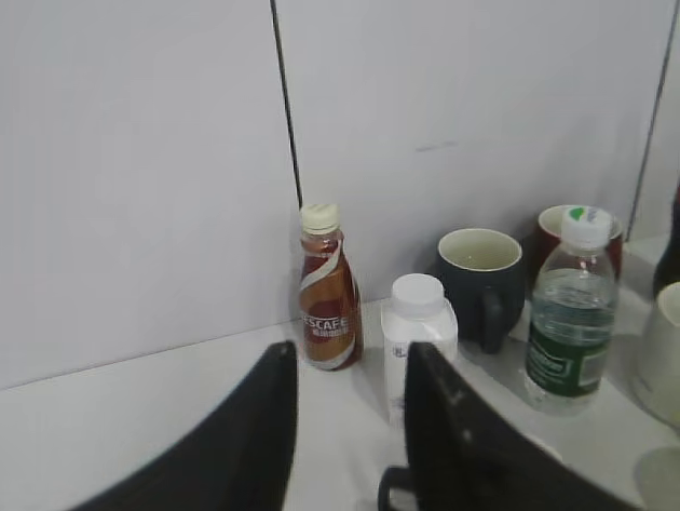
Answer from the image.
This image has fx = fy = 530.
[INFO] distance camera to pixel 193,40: 0.413 m.
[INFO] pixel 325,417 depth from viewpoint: 0.458 m.
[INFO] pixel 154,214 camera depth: 0.475 m.
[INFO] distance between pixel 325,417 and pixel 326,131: 0.253 m.
